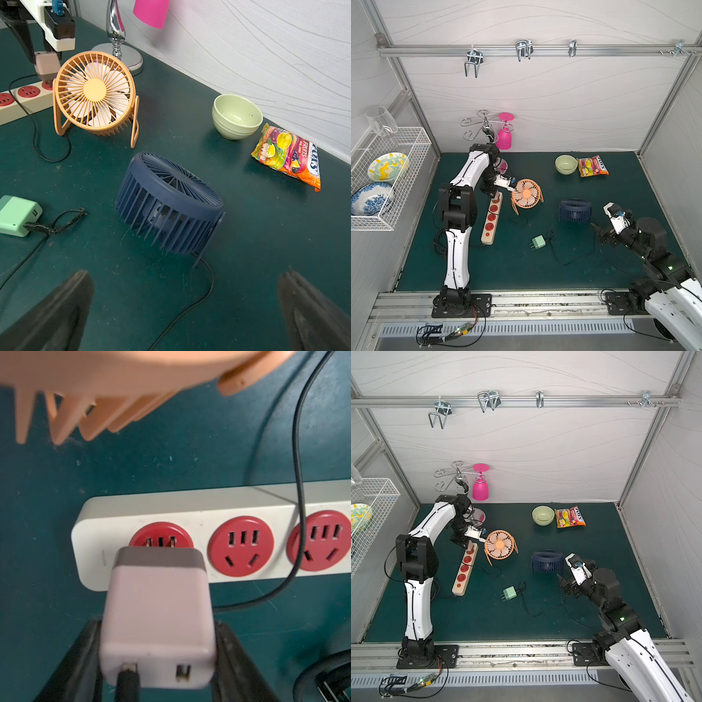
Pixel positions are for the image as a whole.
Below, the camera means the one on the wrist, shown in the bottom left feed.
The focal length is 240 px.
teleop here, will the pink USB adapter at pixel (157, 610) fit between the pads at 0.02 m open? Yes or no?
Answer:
No.
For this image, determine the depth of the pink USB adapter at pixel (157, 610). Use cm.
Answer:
Roughly 8.6 cm.
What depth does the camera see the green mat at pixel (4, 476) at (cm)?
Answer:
Roughly 14.3 cm.
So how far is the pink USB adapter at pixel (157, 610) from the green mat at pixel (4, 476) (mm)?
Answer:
Roughly 118 mm.
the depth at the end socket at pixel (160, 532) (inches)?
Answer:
Roughly 5.0 in.
